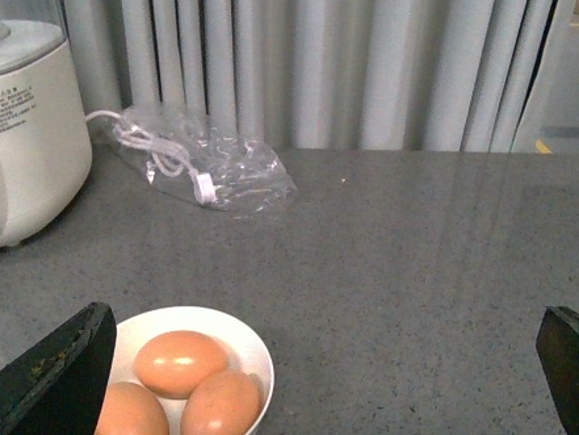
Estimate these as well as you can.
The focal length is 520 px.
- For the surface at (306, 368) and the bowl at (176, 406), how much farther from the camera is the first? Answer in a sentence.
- Along the viewing axis, the surface at (306, 368) lies beyond the bowl at (176, 406) by 2.0 in.
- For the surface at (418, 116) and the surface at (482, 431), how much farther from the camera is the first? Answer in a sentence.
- Along the viewing axis, the surface at (418, 116) lies beyond the surface at (482, 431) by 14.6 in.
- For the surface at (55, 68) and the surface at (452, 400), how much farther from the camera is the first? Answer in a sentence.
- Along the viewing axis, the surface at (55, 68) lies beyond the surface at (452, 400) by 4.2 in.
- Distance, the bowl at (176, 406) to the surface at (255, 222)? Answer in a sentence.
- distance from the bowl at (176, 406) to the surface at (255, 222) is roughly 9.5 in
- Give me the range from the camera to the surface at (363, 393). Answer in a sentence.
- Along the camera's viewing axis, the surface at (363, 393) is 14.1 in out.
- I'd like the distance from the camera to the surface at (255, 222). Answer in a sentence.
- The surface at (255, 222) has a depth from the camera of 21.1 in.
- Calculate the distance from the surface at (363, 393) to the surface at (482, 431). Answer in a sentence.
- The Euclidean distance from the surface at (363, 393) to the surface at (482, 431) measures 3.1 in.
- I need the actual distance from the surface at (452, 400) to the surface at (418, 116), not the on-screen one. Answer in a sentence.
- The Euclidean distance from the surface at (452, 400) to the surface at (418, 116) measures 17.3 in.
